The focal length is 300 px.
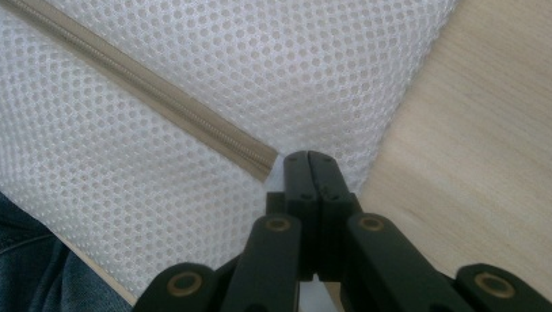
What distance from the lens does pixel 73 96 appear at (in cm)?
10.6

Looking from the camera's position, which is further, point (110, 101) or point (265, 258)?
point (110, 101)

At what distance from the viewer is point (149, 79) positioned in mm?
107

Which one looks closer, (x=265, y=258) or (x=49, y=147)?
(x=265, y=258)

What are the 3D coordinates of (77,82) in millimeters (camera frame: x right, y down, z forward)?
(-71, -27, 107)

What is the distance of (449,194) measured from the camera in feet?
0.350

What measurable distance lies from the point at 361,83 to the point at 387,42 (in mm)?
18

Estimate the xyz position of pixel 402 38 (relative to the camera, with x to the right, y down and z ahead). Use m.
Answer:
(0.046, -0.043, 0.106)

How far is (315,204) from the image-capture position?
0.223 ft

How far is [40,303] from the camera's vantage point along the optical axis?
186 millimetres

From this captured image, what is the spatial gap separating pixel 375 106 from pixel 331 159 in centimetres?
3.2

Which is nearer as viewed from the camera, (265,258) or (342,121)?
(265,258)

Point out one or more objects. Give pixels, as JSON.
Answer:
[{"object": "mesh bag", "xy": [265, 50]}]

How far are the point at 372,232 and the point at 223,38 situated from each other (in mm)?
82

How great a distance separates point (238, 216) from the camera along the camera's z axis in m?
0.096

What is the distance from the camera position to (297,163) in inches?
3.35

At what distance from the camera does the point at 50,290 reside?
0.623ft

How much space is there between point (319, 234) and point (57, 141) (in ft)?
0.327
